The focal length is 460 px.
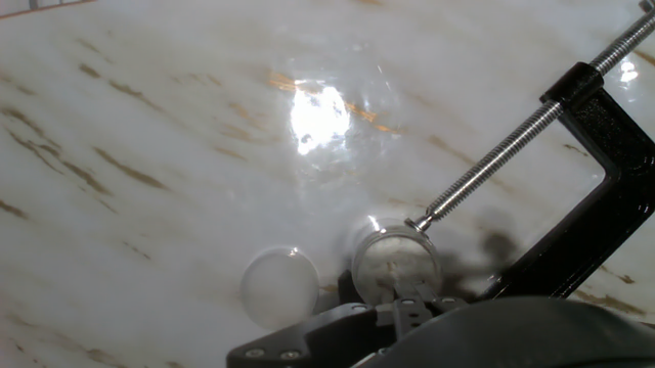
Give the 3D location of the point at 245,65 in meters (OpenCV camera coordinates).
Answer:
(-0.076, -0.103, 0.398)

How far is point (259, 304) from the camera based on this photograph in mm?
401

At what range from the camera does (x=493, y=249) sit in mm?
399

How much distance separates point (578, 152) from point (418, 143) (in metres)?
0.137

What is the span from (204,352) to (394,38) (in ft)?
1.038

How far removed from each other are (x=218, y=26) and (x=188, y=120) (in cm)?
8.4

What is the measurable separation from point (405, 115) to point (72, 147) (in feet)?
0.947

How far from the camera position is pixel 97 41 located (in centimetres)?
39.9

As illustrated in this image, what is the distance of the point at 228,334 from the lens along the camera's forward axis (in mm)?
402

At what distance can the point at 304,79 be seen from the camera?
397 mm

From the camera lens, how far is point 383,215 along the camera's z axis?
398mm

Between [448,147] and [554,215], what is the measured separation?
107mm

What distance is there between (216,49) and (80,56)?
0.118 metres

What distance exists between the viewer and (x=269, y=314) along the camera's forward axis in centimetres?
40.1

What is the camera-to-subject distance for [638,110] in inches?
15.51

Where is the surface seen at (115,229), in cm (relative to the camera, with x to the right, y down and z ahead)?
(-18.9, 3.8, 40.2)

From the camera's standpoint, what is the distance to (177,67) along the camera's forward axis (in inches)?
15.70

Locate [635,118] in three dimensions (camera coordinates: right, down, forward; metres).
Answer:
(0.255, -0.058, 0.394)
